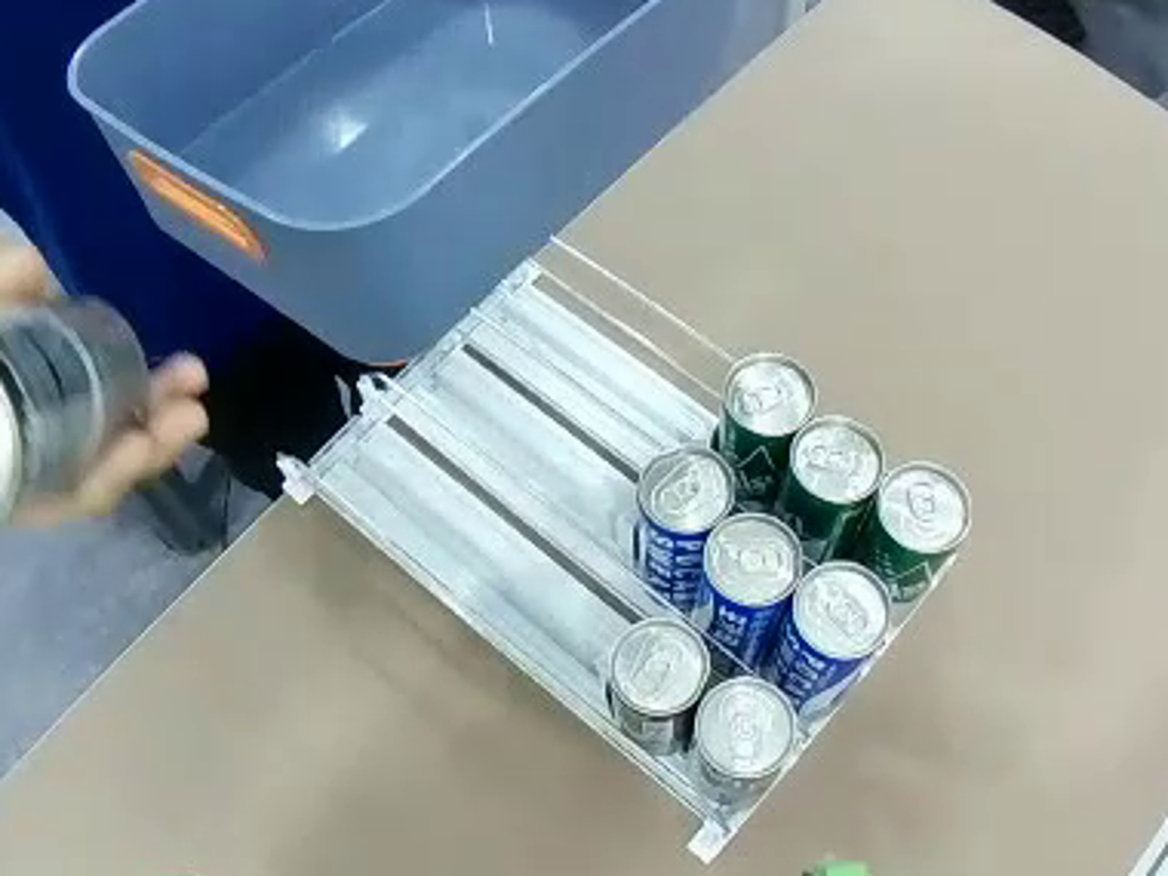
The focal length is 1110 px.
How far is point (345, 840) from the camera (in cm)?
67.1
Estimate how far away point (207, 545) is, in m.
1.75
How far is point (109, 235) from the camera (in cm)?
71.3
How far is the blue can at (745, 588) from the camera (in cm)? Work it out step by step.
Physical size ~ 4.4 cm
Edges: (705, 572), (785, 604)
Size in the image = sqrt((785 - 705)**2 + (604 - 572)**2) = 86 px
Distance from the camera = focal length * physical size / size in the image = 1110 * 4.4 / 86 = 56.8 cm
